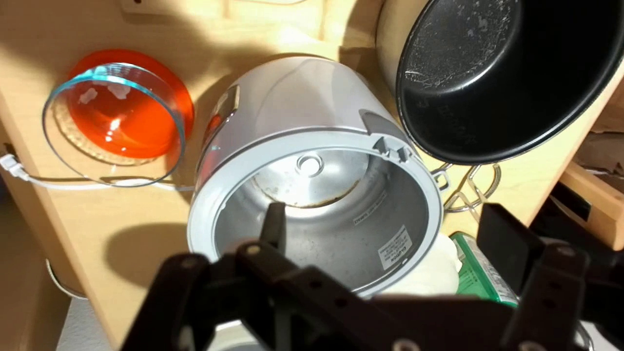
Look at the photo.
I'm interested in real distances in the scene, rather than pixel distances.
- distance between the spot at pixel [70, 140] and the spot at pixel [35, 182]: 99 millimetres
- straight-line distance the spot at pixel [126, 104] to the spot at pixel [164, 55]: 86 millimetres
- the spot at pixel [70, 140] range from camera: 506 millimetres
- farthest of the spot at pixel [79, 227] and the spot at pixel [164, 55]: The spot at pixel [79, 227]
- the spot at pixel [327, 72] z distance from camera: 411 millimetres
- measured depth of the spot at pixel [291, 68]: 423 millimetres
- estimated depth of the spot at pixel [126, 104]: 474 millimetres
